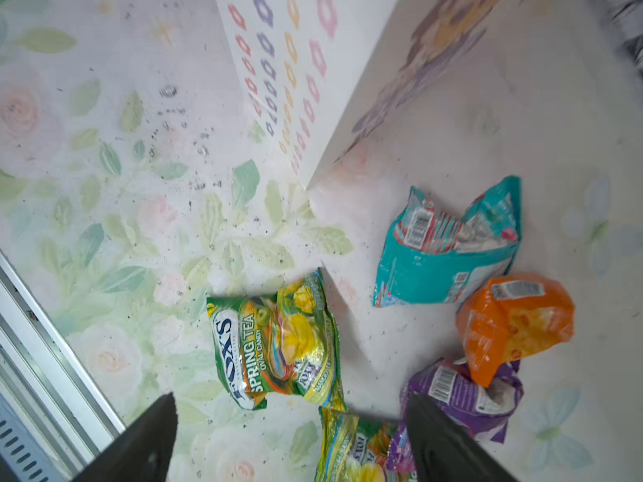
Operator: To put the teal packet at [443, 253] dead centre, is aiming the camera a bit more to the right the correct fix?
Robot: yes
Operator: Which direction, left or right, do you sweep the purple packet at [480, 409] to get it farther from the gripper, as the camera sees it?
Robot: right
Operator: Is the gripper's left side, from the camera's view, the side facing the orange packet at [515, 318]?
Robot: no
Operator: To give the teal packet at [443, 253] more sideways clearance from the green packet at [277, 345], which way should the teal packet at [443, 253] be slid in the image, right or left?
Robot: right
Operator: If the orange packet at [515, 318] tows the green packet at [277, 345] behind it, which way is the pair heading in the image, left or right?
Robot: right
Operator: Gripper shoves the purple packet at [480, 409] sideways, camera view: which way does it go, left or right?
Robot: right
